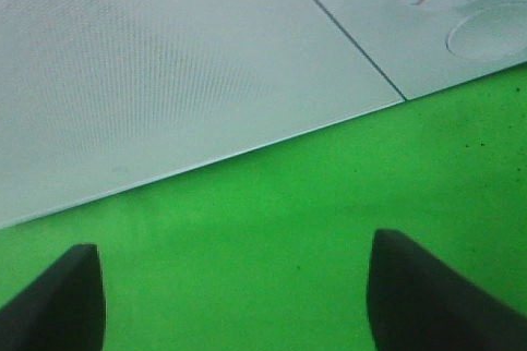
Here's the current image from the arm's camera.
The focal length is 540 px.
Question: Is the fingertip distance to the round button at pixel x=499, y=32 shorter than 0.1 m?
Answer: no

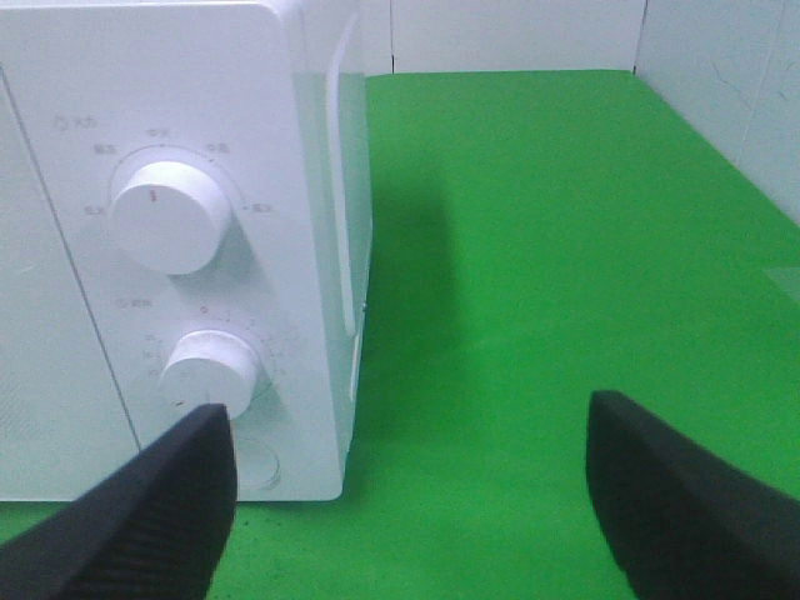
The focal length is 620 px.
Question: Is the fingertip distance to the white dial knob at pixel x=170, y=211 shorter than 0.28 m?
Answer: yes

